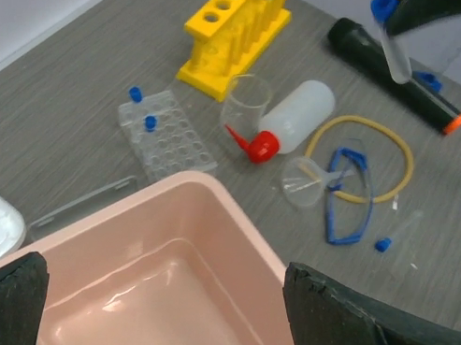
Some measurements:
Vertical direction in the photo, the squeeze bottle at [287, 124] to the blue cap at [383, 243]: down.
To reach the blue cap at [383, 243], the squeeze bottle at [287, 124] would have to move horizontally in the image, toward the right.
